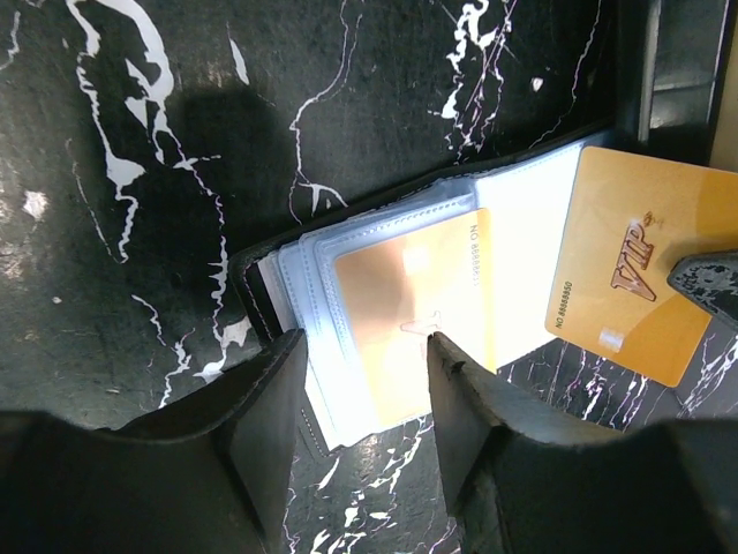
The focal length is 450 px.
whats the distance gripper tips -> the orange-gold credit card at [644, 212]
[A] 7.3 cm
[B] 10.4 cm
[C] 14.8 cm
[B] 10.4 cm
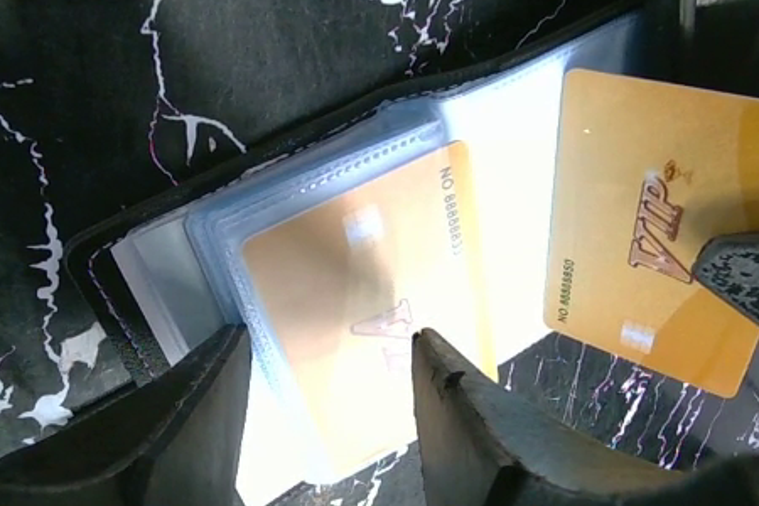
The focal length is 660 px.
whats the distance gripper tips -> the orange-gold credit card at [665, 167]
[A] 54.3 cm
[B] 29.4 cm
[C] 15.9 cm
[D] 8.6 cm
[D] 8.6 cm
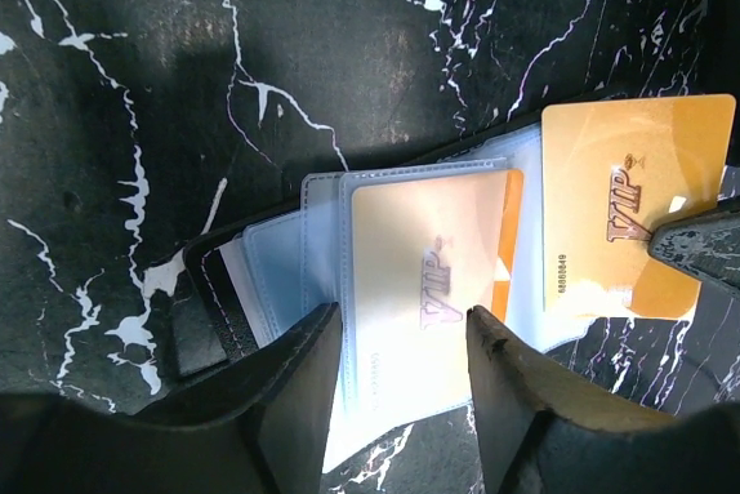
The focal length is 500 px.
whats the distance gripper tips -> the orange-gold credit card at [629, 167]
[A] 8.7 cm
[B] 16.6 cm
[A] 8.7 cm
